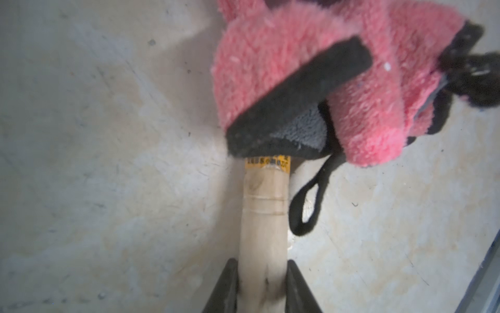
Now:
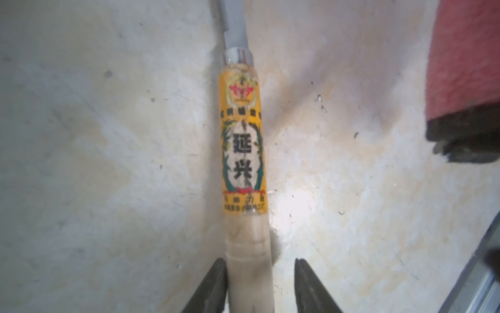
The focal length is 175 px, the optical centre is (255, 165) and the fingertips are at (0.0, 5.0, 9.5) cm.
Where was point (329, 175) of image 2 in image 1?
[344, 166]
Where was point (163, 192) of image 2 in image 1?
[189, 159]
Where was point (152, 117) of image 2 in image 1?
[186, 87]
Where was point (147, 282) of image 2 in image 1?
[162, 249]
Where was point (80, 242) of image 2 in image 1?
[103, 197]
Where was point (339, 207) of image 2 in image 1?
[353, 198]
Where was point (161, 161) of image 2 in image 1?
[190, 128]
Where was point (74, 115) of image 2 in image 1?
[116, 74]
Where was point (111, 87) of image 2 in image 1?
[153, 54]
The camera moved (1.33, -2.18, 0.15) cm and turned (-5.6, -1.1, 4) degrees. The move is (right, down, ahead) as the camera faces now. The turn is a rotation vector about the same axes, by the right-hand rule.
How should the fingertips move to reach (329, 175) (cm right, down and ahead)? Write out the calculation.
Match in image 1: (344, 166)
Lens distortion: small
With the camera's turn undone = (344, 166) rotated by (5.6, 1.1, -4) degrees = (348, 142)
Parallax in y = 142 - 175 = -33 px
Pixels from centre = 142 - 165 = -23 px
Depth = (focal length * move down - pixels from centre * move ahead) / parallax = (175 * (-2.18) - (-23) * 0.15) / (-33) = (-381.5 - (-3.45)) / (-33) = -378.05 / (-33) = 11.5 cm
Right of the camera = (x - centre x) * depth / focal length = (329 - 255) * 11.5 / 175 = 4.9 cm
Down from the camera = (y - centre y) * depth / focal length = (175 - 165) * 11.5 / 175 = 0.7 cm
Offset = (right, down, depth) - fingertips = (4.9, 0.7, 11.5) - (0.0, 5.0, 9.5) = (4.9, -4.3, 2.0) cm
If I closed now, would that point be between the fingertips? no
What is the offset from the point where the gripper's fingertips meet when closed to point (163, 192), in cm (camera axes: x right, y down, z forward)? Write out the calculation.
Match in image 1: (189, 159)
Lens distortion: small
With the camera's turn undone = (189, 159) rotated by (5.6, 1.1, -4) degrees = (192, 146)
Parallax in y = 146 - 192 = -46 px
Pixels from centre = 146 - 165 = -19 px
Depth = (focal length * move down - pixels from centre * move ahead) / parallax = (175 * (-2.18) - (-19) * 0.15) / (-46) = (-381.5 - (-2.85)) / (-46) = -378.65 / (-46) = 8.2 cm
Right of the camera = (x - centre x) * depth / focal length = (163 - 255) * 8.2 / 175 = -4.3 cm
Down from the camera = (y - centre y) * depth / focal length = (192 - 165) * 8.2 / 175 = 1.3 cm
Offset = (right, down, depth) - fingertips = (-4.3, 1.3, 8.2) - (0.0, 5.0, 9.5) = (-4.3, -3.7, -1.3) cm
If I closed now, would that point be between the fingertips? no
